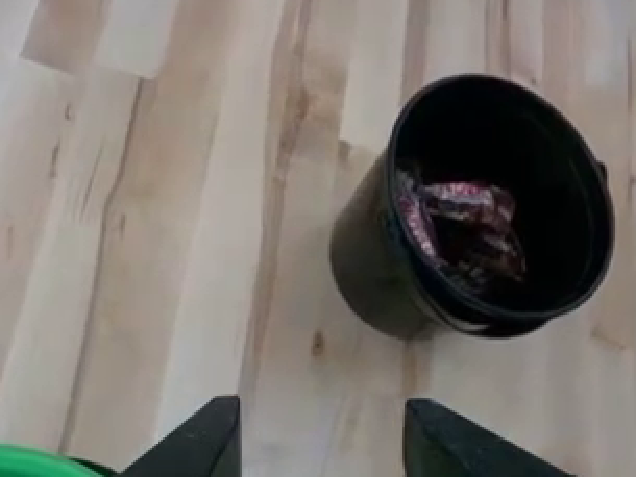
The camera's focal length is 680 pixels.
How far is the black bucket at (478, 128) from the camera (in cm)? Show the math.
Real size ~ 14.1 cm
Opposite edges: (375, 163), (591, 293)
Size in the image = sqrt((591 - 375)**2 + (293 - 163)**2) = 252 px
Distance = focal length * real size / size in the image = 680 * 14.1 / 252 = 38.0 cm
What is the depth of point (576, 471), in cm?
47.0
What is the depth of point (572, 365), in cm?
49.5
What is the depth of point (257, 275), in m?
0.43
